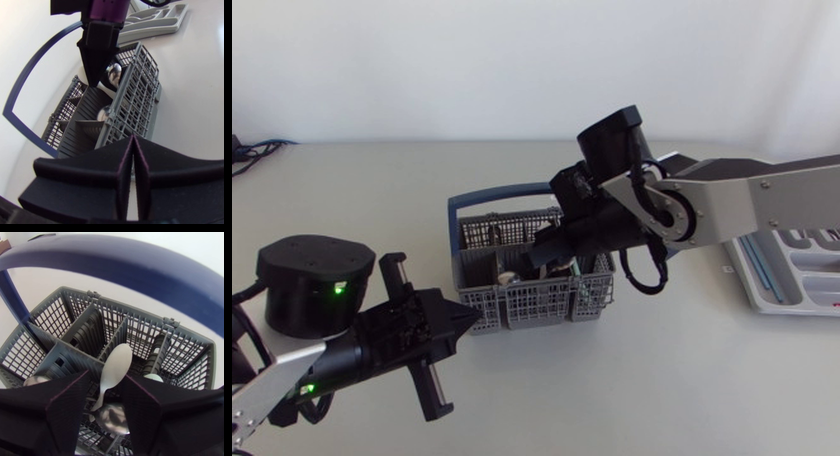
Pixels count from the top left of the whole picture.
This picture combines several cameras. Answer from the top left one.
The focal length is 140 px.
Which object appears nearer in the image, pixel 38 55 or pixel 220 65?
pixel 38 55

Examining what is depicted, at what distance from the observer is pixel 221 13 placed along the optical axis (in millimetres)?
311

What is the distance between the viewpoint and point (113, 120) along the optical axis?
169 millimetres

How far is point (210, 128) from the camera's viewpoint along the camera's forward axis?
0.600 ft

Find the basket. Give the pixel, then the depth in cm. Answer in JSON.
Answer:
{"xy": [126, 93], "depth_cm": 19.2}

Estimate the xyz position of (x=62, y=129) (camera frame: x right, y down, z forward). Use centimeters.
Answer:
(-9.3, 3.3, 25.2)

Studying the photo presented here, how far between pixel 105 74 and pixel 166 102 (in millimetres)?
133

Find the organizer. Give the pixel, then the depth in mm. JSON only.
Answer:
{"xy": [157, 15], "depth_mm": 478}

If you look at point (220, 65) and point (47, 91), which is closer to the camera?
point (220, 65)

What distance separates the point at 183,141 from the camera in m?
0.202

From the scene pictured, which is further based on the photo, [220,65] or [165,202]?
[220,65]

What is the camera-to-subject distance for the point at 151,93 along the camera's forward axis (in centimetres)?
24.1

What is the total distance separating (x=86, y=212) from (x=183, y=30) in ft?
1.732

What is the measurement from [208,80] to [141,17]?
629 mm

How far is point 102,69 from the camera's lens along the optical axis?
194 millimetres

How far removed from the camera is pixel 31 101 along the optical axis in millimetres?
637

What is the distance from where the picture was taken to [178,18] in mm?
386

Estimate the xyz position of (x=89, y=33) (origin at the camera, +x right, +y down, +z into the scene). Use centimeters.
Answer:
(-2.7, -8.4, 13.6)

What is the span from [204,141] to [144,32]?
44.4 cm
